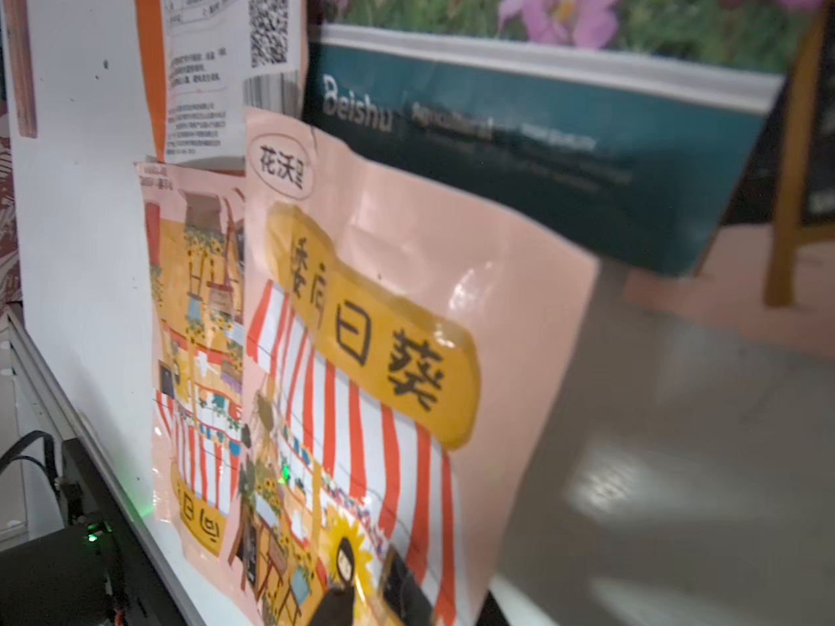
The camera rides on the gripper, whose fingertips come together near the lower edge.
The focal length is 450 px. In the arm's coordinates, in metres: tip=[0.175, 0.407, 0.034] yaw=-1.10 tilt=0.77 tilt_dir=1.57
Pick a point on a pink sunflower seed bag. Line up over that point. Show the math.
Pink sunflower seed bag: at (382, 375)
Going straight down, the gripper lands at: (409, 605)
Offset right in the image ≈ -0.006 m
Offset up in the image ≈ 0.047 m
Image right, in the arm's axes = (cos(yaw), sin(yaw)) = (cos(-1.10), sin(-1.10)) = (0.454, -0.891)
Image up, in the arm's axes = (-sin(yaw), cos(yaw)) = (0.891, 0.454)
Move = offset right × image right + offset up × image up = -0.006 × (0.454, -0.891) + 0.047 × (0.891, 0.454) = (0.039, 0.027) m
Goal = tip + move = (0.175, 0.407) + (0.039, 0.027) = (0.214, 0.434) m
Distance to move = √(0.039² + 0.027²) = 0.047 m
Lined up to begin with (within 0.02 m)? 0.047 ≥ 0.02, so no
